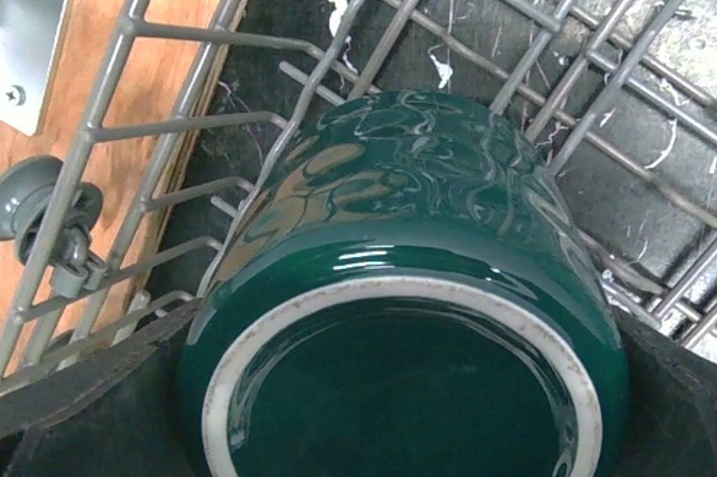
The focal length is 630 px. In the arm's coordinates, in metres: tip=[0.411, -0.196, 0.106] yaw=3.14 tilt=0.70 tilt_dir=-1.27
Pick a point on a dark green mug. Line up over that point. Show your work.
Dark green mug: at (402, 325)
Where the gripper would land: (406, 319)
Error right in the image ≈ 0.013 m
Error up in the image ≈ 0.015 m
Image right, in the arm's axes = (cos(yaw), sin(yaw)) = (cos(3.14), sin(3.14)) = (-1.000, 0.002)
Image up, in the arm's axes = (-sin(yaw), cos(yaw)) = (-0.002, -1.000)
Move = error right × image right + error up × image up = 0.013 × (-1.000, 0.002) + 0.015 × (-0.002, -1.000) = (-0.013, -0.015) m
New position = tip + move = (0.411, -0.196) + (-0.013, -0.015) = (0.398, -0.211) m
Length of the move = √((-0.013)² + (-0.015)²) = 0.01985 m
Already lined up (within 0.02 m)? 0.01985 < 0.02, so yes
